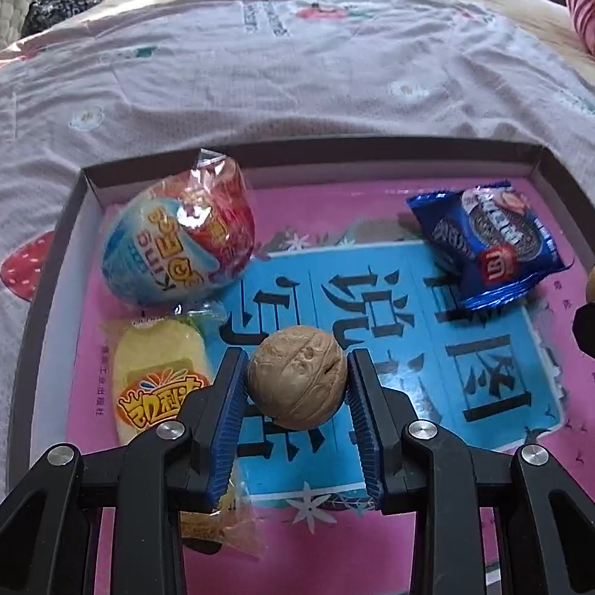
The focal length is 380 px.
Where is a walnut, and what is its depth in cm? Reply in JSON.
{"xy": [298, 377], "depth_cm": 10.3}
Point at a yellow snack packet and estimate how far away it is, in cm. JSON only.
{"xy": [156, 380], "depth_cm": 12.2}
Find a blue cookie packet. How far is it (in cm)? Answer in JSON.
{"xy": [489, 241], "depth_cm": 16.5}
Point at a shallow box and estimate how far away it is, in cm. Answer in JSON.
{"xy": [65, 259], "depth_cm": 16.3}
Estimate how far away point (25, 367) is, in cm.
12.3
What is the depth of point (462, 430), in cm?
13.6
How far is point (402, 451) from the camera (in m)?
0.08
